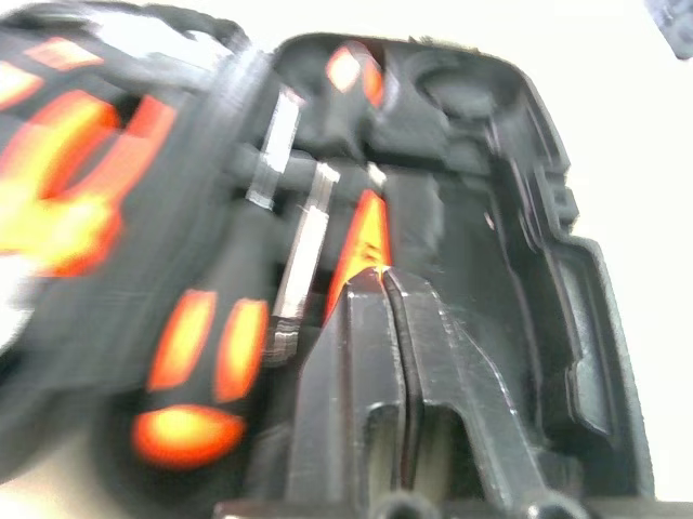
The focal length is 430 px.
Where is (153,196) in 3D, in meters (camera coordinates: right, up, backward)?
(-0.062, 0.021, -0.136)

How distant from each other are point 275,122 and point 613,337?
14.6 centimetres

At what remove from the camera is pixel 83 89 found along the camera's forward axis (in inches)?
6.06

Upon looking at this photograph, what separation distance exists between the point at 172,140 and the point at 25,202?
4.6 centimetres

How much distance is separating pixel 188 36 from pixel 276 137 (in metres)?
0.047

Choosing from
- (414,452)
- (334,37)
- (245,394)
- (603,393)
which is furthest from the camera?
(334,37)

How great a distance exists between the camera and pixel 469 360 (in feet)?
0.202

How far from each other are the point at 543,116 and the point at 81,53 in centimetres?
20.1

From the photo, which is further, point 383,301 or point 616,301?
point 616,301

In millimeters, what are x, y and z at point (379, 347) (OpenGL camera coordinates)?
(5, -12, -60)

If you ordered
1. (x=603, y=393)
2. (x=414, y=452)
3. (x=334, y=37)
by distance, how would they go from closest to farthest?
(x=414, y=452)
(x=603, y=393)
(x=334, y=37)

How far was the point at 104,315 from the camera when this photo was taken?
0.114 metres

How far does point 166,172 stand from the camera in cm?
14.2

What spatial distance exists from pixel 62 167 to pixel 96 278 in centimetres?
4.5

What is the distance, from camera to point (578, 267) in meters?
0.152

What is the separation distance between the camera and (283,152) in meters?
0.164

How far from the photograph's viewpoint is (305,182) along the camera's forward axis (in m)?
0.161

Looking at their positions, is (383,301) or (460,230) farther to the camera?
(460,230)

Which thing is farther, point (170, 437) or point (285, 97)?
point (285, 97)

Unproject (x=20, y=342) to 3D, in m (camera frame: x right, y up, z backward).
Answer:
(-0.082, -0.020, -0.105)

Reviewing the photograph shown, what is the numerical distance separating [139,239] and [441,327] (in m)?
0.100

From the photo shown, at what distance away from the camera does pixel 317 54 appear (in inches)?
8.41

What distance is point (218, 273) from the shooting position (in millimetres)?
134
